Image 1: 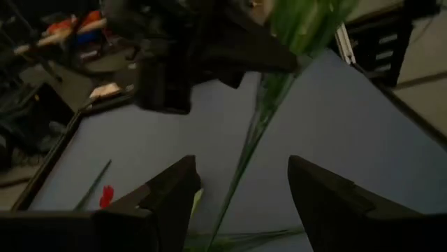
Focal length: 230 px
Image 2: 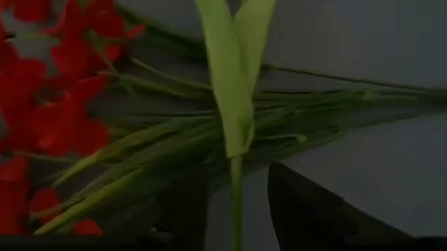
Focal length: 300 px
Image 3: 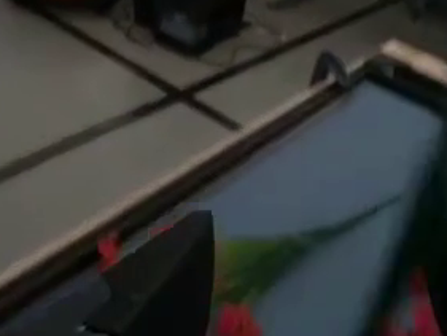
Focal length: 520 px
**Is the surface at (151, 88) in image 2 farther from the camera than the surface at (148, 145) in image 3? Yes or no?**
no

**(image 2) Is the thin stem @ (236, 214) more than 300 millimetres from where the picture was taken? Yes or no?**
no

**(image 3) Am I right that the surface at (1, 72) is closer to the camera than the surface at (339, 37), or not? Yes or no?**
yes

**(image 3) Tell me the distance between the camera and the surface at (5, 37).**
2495 millimetres

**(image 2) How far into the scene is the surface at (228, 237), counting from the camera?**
137 millimetres

